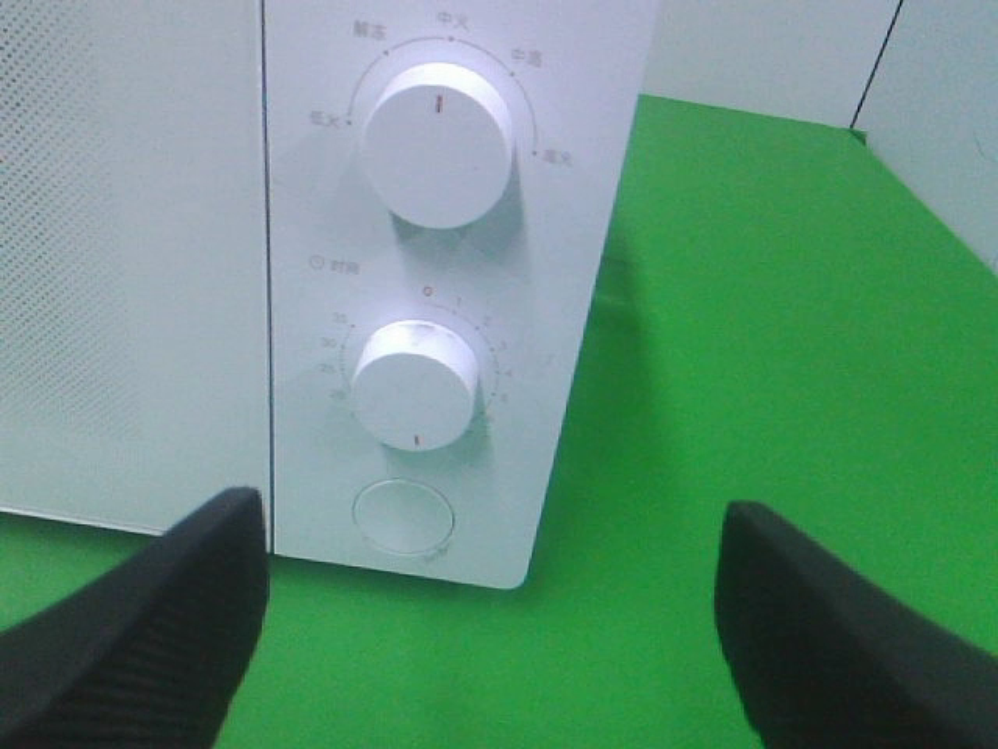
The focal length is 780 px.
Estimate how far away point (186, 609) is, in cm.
8.9
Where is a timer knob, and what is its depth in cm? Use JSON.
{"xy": [415, 386], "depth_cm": 22.0}
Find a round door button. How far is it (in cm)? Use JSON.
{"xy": [404, 515], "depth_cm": 26.3}
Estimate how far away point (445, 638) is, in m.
0.28
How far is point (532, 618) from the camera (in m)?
0.29
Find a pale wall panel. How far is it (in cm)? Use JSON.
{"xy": [936, 94], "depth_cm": 76.0}
